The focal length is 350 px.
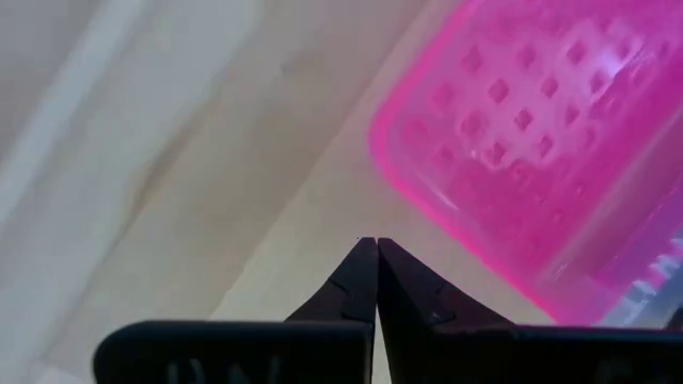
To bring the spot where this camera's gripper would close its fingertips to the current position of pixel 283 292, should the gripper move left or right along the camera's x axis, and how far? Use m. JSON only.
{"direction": "left", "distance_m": 0.037}

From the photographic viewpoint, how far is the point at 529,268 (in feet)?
0.53

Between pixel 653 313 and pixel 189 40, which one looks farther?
pixel 653 313

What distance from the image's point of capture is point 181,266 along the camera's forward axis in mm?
141

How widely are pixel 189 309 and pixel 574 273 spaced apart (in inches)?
7.01

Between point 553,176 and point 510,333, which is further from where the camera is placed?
point 553,176

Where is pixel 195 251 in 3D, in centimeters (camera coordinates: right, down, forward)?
(-6.1, 2.3, 14.1)

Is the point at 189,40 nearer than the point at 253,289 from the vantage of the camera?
Yes

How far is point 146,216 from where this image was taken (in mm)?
136

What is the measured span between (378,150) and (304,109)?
1.37 inches

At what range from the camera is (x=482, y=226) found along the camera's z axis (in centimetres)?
15.5

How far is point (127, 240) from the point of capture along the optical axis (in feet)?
0.45

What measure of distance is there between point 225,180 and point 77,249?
0.06 m

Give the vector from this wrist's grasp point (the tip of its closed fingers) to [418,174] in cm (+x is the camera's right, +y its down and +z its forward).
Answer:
(2.2, -2.8, 3.8)

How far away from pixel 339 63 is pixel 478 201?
0.08m

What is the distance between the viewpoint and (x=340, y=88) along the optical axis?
0.14 meters

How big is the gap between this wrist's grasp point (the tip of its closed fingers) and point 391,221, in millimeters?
45

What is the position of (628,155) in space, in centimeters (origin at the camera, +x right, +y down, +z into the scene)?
(13.2, -1.9, 16.0)

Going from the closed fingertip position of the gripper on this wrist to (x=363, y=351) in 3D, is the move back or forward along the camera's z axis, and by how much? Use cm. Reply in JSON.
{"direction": "back", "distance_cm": 7.4}

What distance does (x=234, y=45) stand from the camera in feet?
0.43

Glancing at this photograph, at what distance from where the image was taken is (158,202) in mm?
136

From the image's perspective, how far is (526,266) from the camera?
162 millimetres

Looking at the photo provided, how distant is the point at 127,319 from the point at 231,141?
0.281 feet

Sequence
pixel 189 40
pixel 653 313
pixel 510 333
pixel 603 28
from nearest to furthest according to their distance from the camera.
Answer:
pixel 510 333 < pixel 189 40 < pixel 603 28 < pixel 653 313

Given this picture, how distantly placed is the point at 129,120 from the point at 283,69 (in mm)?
61

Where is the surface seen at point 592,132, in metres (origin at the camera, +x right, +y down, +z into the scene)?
(0.113, -0.029, 0.155)

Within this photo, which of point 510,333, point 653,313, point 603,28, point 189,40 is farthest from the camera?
point 653,313
